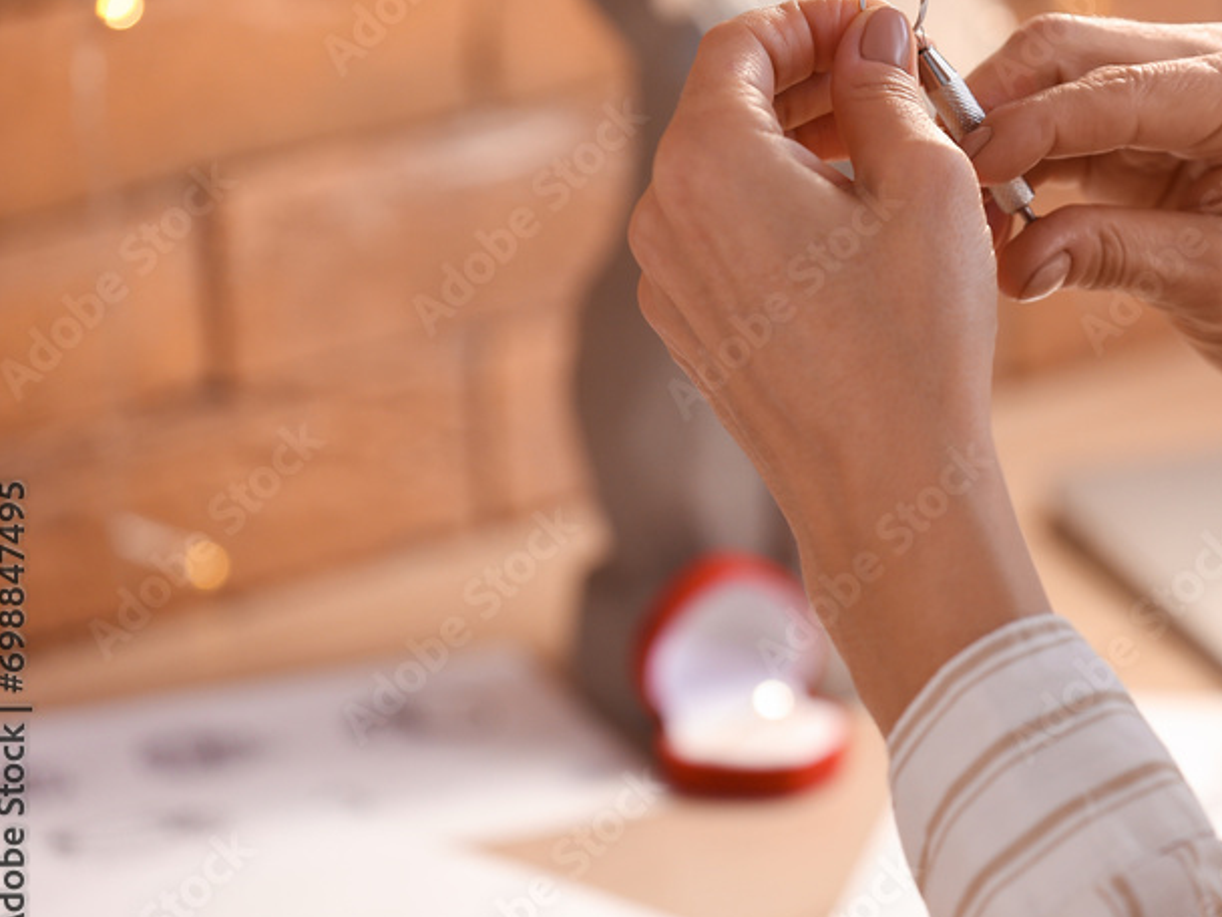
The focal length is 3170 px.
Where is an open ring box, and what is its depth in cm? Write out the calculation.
Position in the image: (738, 682)
Edges: (702, 558), (772, 793)
Size in the image = sqrt((772 - 702)^2 + (793 - 558)^2) = 245 px
True size: about 7.0 cm
Depth = focal length * true size / size in the image = 3170 * 7.0 / 245 = 90.6 cm
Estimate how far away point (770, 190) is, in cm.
65.1
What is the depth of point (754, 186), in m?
0.651
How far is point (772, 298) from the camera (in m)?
0.647
